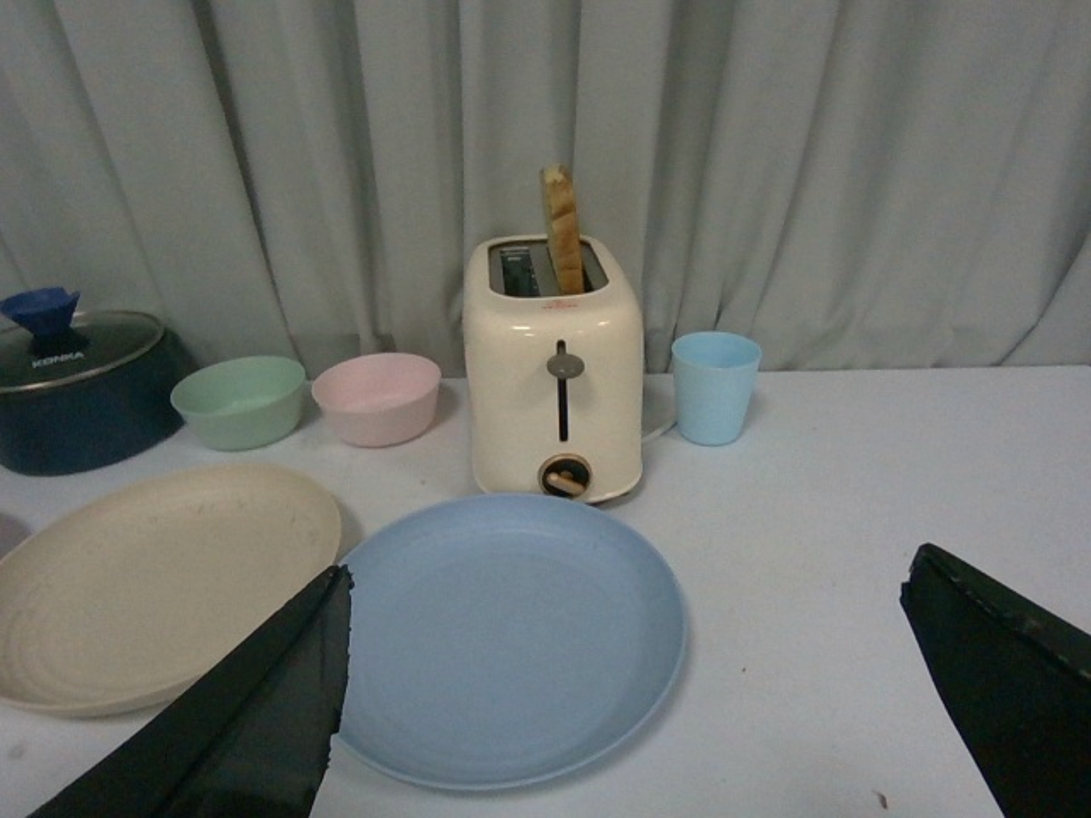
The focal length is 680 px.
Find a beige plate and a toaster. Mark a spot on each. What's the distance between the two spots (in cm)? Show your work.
Beige plate: pixel (126, 597), depth ~ 45.3 cm
Toaster: pixel (554, 362), depth ~ 44.4 cm
Difference across the image ~ 32.8 cm
Depth difference = 45.3 - 44.4 = 0.9 cm
Total distance = sqrt(difference across the image**2 + depth difference**2) = sqrt(32.8**2 + 0.9**2) = 32.8 cm
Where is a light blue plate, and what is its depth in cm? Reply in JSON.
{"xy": [517, 643], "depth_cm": 41.0}
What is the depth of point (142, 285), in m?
0.66
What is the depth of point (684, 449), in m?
0.60
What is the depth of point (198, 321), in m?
0.68
